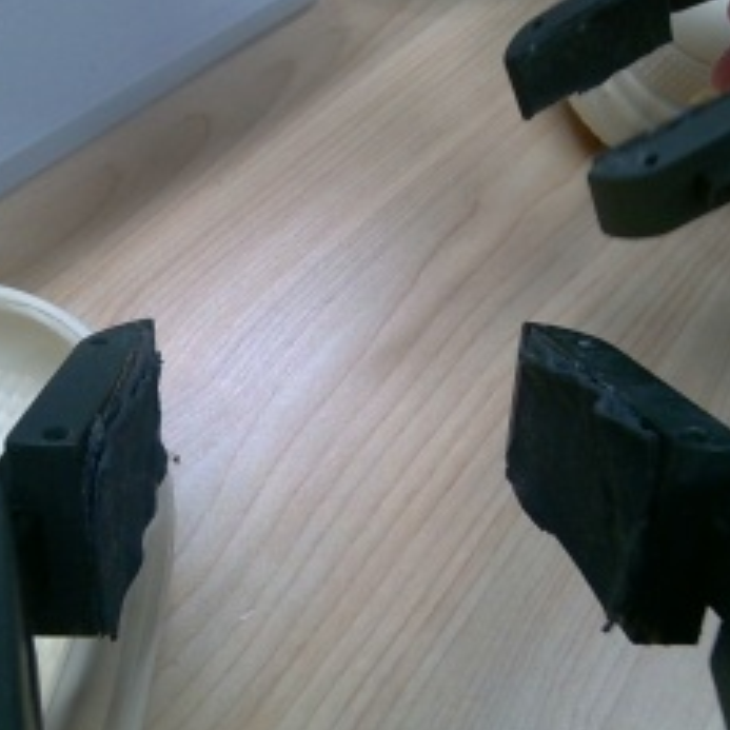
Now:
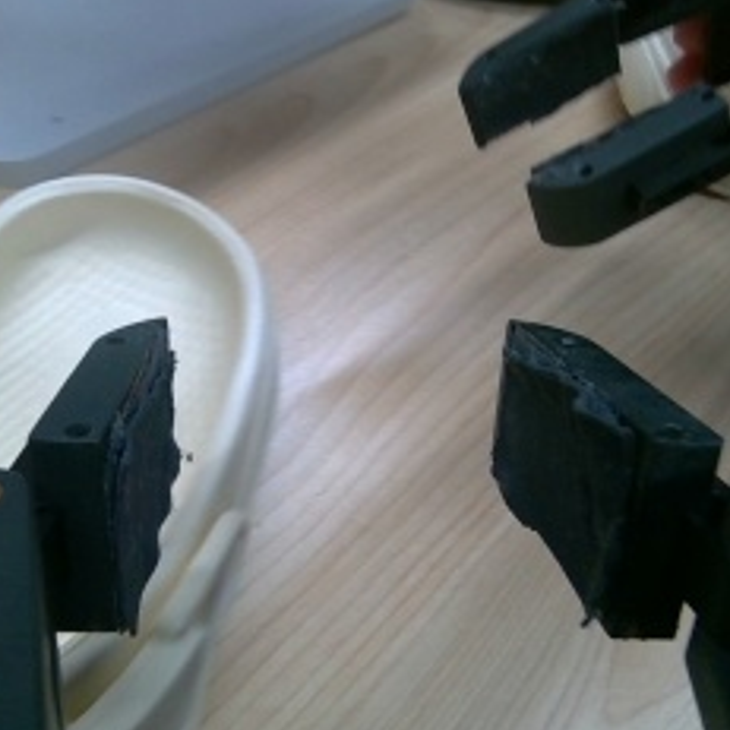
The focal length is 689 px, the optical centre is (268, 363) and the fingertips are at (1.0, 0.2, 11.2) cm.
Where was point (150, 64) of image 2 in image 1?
[14, 102]
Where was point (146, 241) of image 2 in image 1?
out of view
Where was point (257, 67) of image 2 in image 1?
[144, 89]
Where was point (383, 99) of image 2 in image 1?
[295, 109]
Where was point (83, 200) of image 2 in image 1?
out of view
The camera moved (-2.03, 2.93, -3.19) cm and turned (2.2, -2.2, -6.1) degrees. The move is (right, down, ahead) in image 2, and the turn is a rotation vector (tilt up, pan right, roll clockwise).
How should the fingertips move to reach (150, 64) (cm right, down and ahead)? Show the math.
In image 1: (14, 102)
Lens distortion: small
With the camera's turn undone = (14, 102) rotated by (-2.2, 2.2, 6.1) degrees = (74, 112)
Parallax in x = 74 − 150 = -76 px
Pixels from centre = 74 − 268 = -194 px
Depth = (focal length × move right − pixels from centre × move ahead) ÷ parallax = (689 × (-2.03) − (-194) × (-3.19)) ÷ (-76) = (-1398.67 − 618.86) ÷ (-76) = -2017.53 ÷ (-76) = 26.5 cm
Right of the camera = (x − centre x) × depth ÷ focal length = (150 − 268) × 26.5 ÷ 689 = -4.5 cm
Down from the camera = (y − centre y) × depth ÷ focal length = (64 − 363) × 26.5 ÷ 689 = -11.5 cm
From the fingertips = (right, down, depth) − fingertips = (-4.5, -11.5, 26.5) − (1.0, 0.2, 11.2) = (-5.5, -11.7, 15.3) cm
Would the fingertips close on that exact spot? no
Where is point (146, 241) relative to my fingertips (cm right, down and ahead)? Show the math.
In image 1: out of view, so can't triangulate
Estimated depth ≈ 18.1 cm
Right of the camera = (x − centre x) × depth ÷ focal length = (146 − 268) × 18.1 ÷ 689 = -3.2 cm
Down from the camera = (y − centre y) × depth ÷ focal length = (241 − 363) × 18.1 ÷ 689 = -3.2 cm
From the fingertips = (right, down, depth) − fingertips = (-3.2, -3.2, 18.1) − (1.0, 0.2, 11.2) = (-4.2, -3.4, 6.9) cm
Would the fingertips close on that exact spot? no
